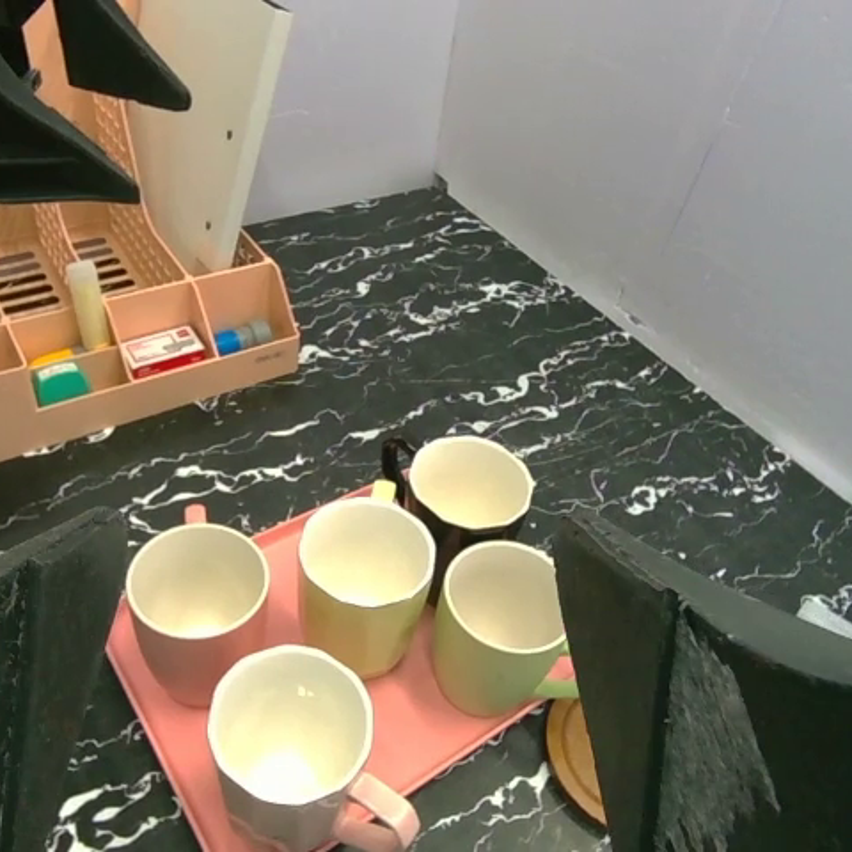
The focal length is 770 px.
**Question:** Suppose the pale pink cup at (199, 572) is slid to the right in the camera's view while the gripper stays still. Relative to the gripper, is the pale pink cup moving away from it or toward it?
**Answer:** toward it

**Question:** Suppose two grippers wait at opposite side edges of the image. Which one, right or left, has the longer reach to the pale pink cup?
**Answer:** right

